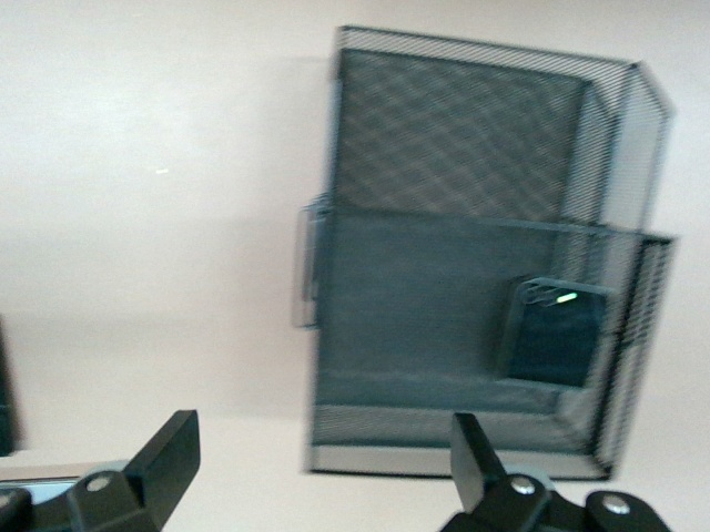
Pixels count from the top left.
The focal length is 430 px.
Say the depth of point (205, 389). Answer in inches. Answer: 18.2 in.
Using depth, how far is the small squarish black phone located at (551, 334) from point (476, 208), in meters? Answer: 0.163 m.
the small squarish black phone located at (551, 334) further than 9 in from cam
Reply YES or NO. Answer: YES.
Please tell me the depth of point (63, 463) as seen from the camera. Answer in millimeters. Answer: 472 mm.
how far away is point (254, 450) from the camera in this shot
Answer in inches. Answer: 19.0 in.
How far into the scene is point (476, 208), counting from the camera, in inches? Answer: 17.2 in.
